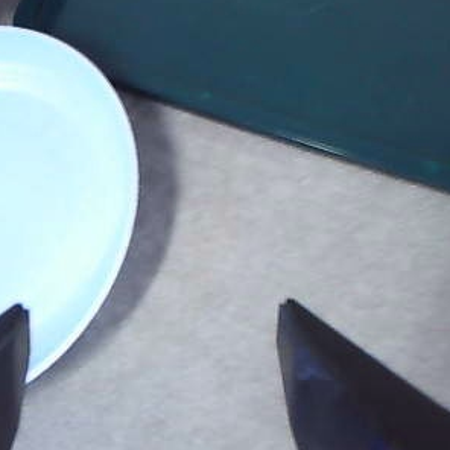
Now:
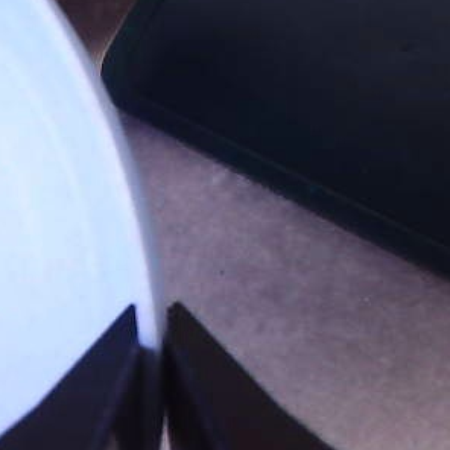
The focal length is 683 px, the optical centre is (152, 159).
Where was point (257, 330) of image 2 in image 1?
[167, 225]
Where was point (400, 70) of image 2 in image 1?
out of view
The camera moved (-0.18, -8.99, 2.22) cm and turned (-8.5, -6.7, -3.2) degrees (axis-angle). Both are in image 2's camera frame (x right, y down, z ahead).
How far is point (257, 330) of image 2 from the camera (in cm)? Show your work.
Same point in image 1: (167, 225)
Lens distortion: small
Without the rotation = (167, 225) rotated by (8.5, 6.7, 3.2) degrees = (246, 127)
Shift in y = 127 - 330 = -203 px
Pixels from centre = 127 - 159 = -32 px
Depth = (focal length * move down - pixels from centre * move ahead) / shift = (683 * (-8.99) - (-32) * 2.22) / (-203) = (-6140.17 - (-71.04)) / (-203) = -6069.13 / (-203) = 29.9 cm
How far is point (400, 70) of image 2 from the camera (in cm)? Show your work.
Same point in image 1: out of view, so can't triangulate
Depth ≈ 30.2 cm
